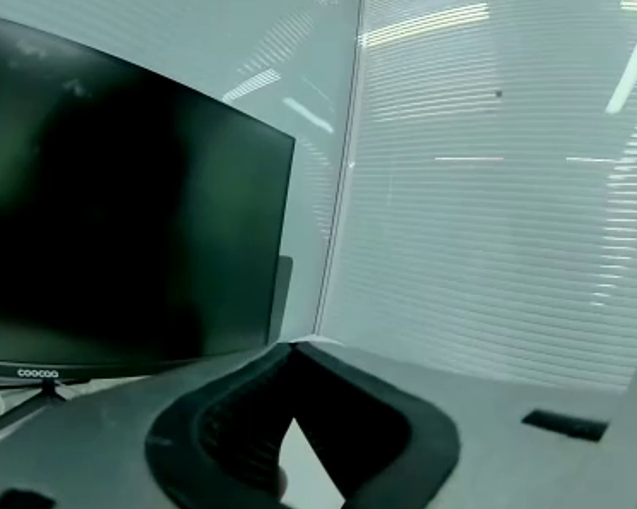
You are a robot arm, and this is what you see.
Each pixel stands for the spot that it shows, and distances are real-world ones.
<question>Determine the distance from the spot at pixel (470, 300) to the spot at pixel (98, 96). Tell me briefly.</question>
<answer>That's roughly 84.1 cm.</answer>
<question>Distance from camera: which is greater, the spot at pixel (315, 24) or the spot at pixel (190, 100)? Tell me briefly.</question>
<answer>That's the spot at pixel (315, 24).</answer>
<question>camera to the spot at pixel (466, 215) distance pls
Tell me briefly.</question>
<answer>It's 66.3 cm away.</answer>
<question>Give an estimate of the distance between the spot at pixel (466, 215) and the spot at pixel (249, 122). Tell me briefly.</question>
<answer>I'd say 61.0 cm.</answer>
